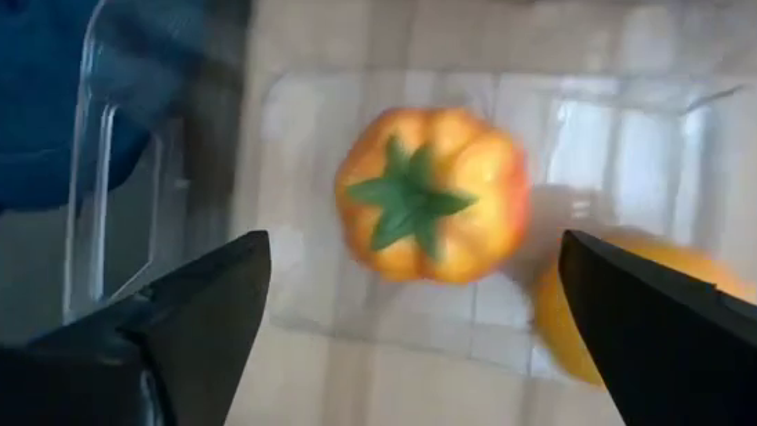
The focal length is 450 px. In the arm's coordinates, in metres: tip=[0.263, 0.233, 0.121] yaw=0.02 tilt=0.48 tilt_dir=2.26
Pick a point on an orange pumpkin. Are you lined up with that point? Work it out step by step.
Orange pumpkin: pixel (431, 194)
Where the gripper would land: (459, 227)
Offset right in the image ~ -0.011 m
Offset up in the image ~ 0.013 m
Image right, in the arm's axes = (cos(yaw), sin(yaw)) = (cos(0.02), sin(0.02)) = (1.000, 0.020)
Image up, in the arm's axes = (-sin(yaw), cos(yaw)) = (-0.020, 1.000)
Move = offset right * image right + offset up * image up = -0.011 * (1.000, 0.020) + 0.013 * (-0.020, 1.000) = (-0.011, 0.013) m
Goal = tip + move = (0.263, 0.233) + (-0.011, 0.013) = (0.252, 0.246) m
Length of the move = sqrt((-0.011)**2 + 0.013**2) = 0.017 m
Lined up (within 0.02 m)? 0.017 < 0.02, so yes
